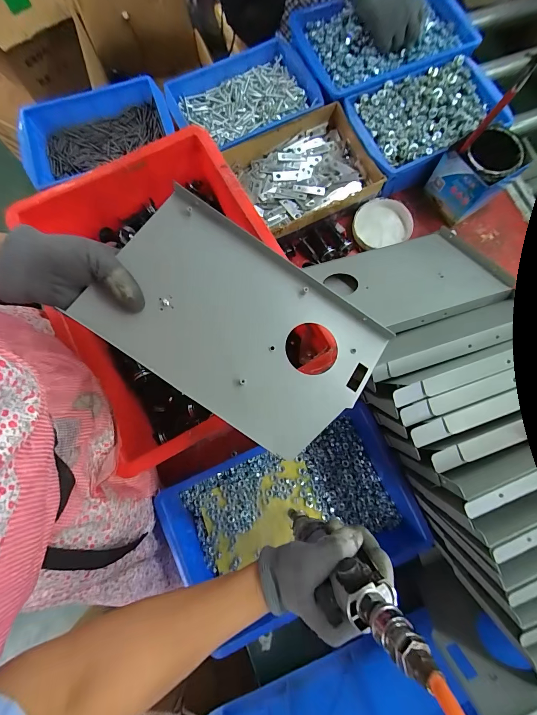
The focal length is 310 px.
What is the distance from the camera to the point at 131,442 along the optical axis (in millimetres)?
443

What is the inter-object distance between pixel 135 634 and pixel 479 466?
35.7 cm

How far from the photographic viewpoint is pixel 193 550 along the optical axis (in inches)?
16.71

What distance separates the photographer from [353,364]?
0.315m

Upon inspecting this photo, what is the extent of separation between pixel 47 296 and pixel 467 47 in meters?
0.795

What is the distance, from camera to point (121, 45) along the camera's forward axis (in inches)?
41.50

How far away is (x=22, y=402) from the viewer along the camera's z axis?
0.598 feet

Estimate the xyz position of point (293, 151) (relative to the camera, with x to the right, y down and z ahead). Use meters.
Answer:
(0.048, -0.385, 0.576)

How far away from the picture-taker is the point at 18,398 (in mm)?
177

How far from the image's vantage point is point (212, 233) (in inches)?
12.63

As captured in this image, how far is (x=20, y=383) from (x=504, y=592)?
15.99 inches

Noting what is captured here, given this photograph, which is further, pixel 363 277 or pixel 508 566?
pixel 363 277

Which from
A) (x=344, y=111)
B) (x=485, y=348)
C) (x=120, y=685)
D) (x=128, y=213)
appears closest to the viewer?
(x=120, y=685)

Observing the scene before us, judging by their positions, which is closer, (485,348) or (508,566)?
(508,566)

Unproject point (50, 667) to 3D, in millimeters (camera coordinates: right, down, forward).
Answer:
(-174, 248, 251)

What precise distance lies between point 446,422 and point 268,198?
465 mm

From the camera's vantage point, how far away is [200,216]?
0.318 metres

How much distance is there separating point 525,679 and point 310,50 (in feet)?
3.055

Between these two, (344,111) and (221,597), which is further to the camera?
(344,111)

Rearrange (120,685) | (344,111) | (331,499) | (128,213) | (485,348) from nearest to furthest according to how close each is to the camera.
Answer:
(120,685) < (485,348) < (331,499) < (128,213) < (344,111)

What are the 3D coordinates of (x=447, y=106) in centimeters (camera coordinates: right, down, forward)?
(32.5, -45.5, 55.5)

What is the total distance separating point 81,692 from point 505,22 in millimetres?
1342

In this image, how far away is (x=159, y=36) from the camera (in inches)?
39.54
